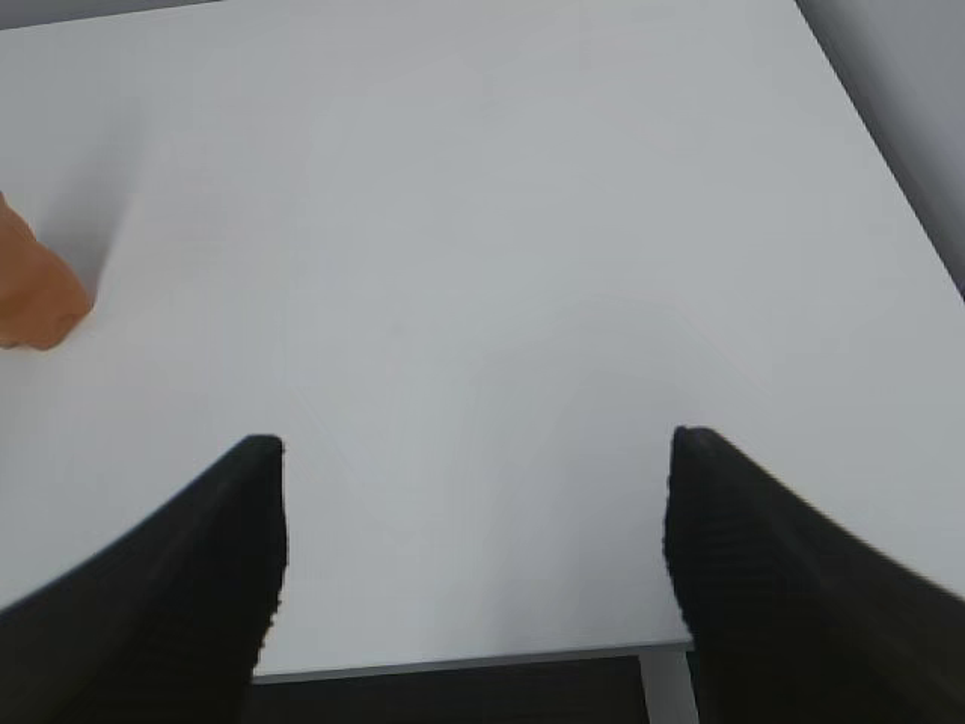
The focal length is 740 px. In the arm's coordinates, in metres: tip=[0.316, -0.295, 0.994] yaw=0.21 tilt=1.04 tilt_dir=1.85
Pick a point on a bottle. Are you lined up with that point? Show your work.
Bottle: pixel (30, 293)
Going straight down, the gripper lands at: (532, 712)
Gap right in the picture ≈ -0.280 m
Gap up in the picture ≈ 0.224 m
Picture right, in the arm's axes = (cos(yaw), sin(yaw)) = (cos(0.21), sin(0.21)) = (0.978, 0.208)
Picture up, in the arm's axes = (-sin(yaw), cos(yaw)) = (-0.208, 0.978)
Move = gap right × picture right + gap up × picture up = -0.280 × (0.978, 0.208) + 0.224 × (-0.208, 0.978) = (-0.320, 0.161) m
Goal = tip + move = (0.316, -0.295) + (-0.320, 0.161) = (-0.004, -0.134) m
Length of the move = √((-0.320)² + 0.161²) = 0.358 m
Lined up (within 0.02 m)? 0.358 ≥ 0.02, so no
